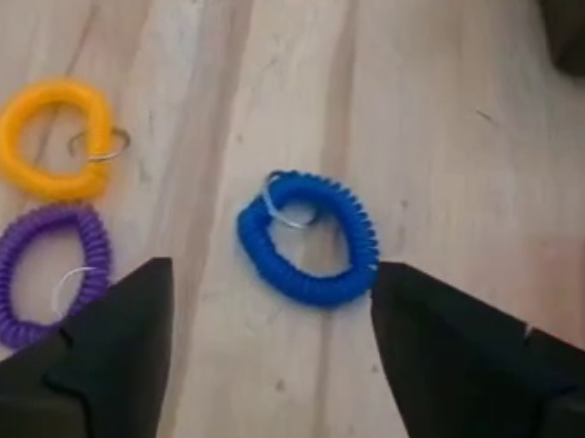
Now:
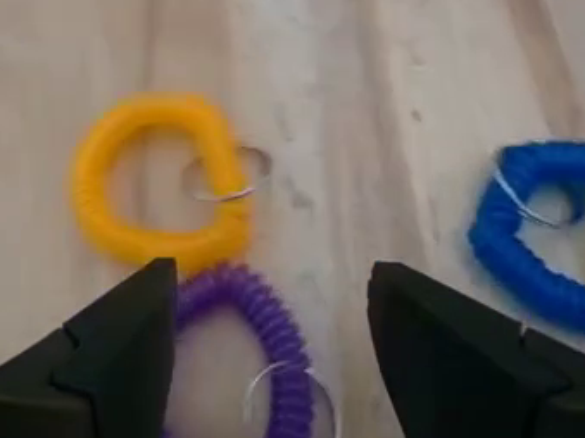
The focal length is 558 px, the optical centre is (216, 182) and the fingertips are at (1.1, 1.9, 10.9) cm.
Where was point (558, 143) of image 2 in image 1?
[311, 176]
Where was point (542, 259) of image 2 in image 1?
[275, 246]
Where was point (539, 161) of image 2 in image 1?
[294, 184]
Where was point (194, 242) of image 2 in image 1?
[64, 184]
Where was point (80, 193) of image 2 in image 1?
out of view
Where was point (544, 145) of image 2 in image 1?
[302, 175]
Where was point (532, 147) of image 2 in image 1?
[293, 174]
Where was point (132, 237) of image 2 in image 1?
[26, 172]
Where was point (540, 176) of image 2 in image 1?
[294, 194]
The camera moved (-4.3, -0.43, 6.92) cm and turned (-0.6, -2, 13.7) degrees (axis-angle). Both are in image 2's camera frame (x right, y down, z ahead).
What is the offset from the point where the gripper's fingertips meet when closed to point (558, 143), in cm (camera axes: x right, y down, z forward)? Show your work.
In image 1: (311, 176)
Lens distortion: small
With the camera's turn undone = (311, 176) rotated by (0.6, 2, -13.7) degrees = (326, 145)
Parallax in x = 326 - 558 = -232 px
Pixels from centre = 326 - 216 = 110 px
Depth = (focal length * move right - pixels from centre * move ahead) / parallax = (558 * (-4.3) - 110 * 6.92) / (-232) = (-2399.4 - 761.2) / (-232) = -3160.6 / (-232) = 13.6 cm
Right of the camera = (x - centre x) * depth / focal length = (558 - 216) * 13.6 / 558 = 8.3 cm
Down from the camera = (y - centre y) * depth / focal length = (143 - 182) * 13.6 / 558 = -1.0 cm
From the fingertips = (right, down, depth) - fingertips = (8.3, -1.0, 13.6) - (1.1, 1.9, 10.9) = (7.2, -2.9, 2.7) cm
Is that point where the fingertips would close? no
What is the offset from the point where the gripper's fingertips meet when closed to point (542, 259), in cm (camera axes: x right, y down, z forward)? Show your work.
In image 1: (275, 246)
Lens distortion: small
With the camera's turn undone = (275, 246) rotated by (0.6, 2, -13.7) degrees = (307, 222)
Parallax in x = 307 - 542 = -235 px
Pixels from centre = 307 - 216 = 91 px
Depth = (focal length * move right - pixels from centre * move ahead) / parallax = (558 * (-4.3) - 91 * 6.92) / (-235) = (-2399.4 - 629.72) / (-235) = -3029.12 / (-235) = 12.9 cm
Right of the camera = (x - centre x) * depth / focal length = (542 - 216) * 12.9 / 558 = 7.5 cm
Down from the camera = (y - centre y) * depth / focal length = (259 - 182) * 12.9 / 558 = 1.8 cm
From the fingertips = (right, down, depth) - fingertips = (7.5, 1.8, 12.9) - (1.1, 1.9, 10.9) = (6.4, -0.1, 2.0) cm
Is that point where the fingertips would close? no
